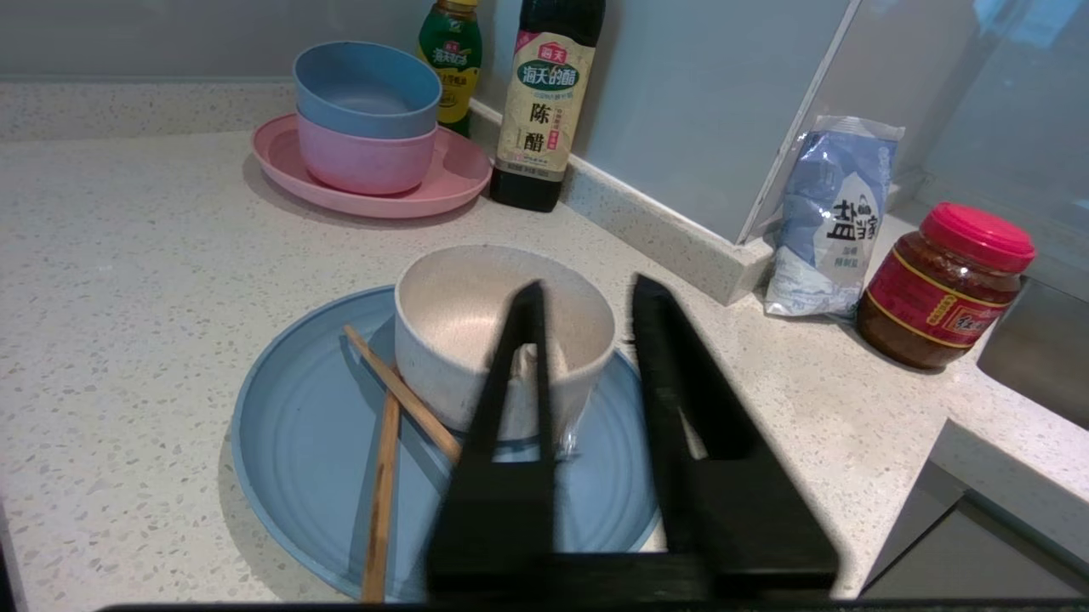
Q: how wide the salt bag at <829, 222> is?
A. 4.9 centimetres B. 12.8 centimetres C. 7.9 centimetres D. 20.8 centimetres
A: C. 7.9 centimetres
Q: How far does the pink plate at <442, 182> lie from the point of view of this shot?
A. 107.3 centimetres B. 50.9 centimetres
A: B. 50.9 centimetres
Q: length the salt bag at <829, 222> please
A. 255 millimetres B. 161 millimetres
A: B. 161 millimetres
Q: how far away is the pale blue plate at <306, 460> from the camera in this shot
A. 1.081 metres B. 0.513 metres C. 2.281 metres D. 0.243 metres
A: D. 0.243 metres
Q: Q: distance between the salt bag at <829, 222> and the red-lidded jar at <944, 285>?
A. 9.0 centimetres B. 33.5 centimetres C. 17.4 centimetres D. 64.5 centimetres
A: A. 9.0 centimetres
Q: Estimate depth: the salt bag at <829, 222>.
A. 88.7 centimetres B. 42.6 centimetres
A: B. 42.6 centimetres
